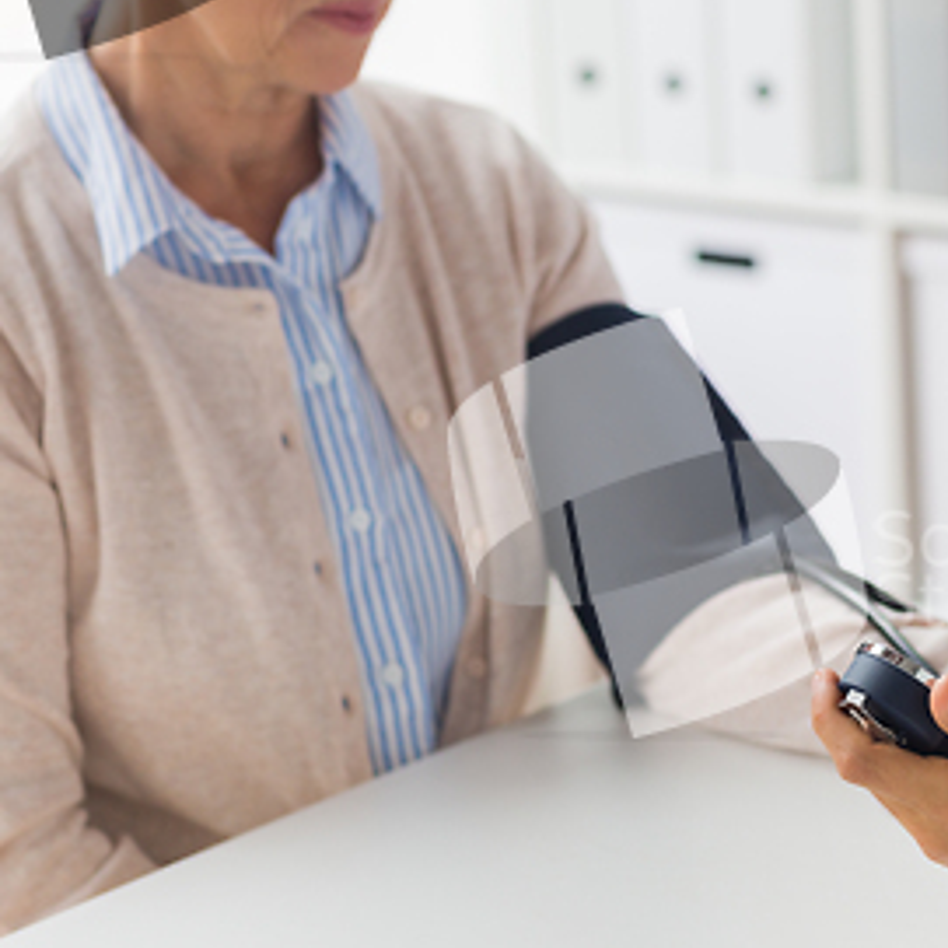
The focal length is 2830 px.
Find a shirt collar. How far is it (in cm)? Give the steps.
Position in the image: (145, 183)
Edge pixels: (64, 155), (379, 173)
Apparent span = √((379 - 64)² + (173 - 155)²) = 316 px
Physical span ≈ 15.3 cm
Distance from the camera = focal length × physical span / apparent span = 2830 × 15.3 / 316 = 137.0 cm
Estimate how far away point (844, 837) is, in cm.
127.6
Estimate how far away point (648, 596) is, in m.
1.316
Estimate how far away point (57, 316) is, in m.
1.353
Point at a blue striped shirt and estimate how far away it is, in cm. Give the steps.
Position in the image: (327, 383)
Edge pixels: (82, 54), (439, 732)
Apparent span = √((439 - 82)² + (732 - 54)²) = 766 px
Physical span ≈ 38.8 cm
Distance from the camera = focal length × physical span / apparent span = 2830 × 38.8 / 766 = 143.3 cm
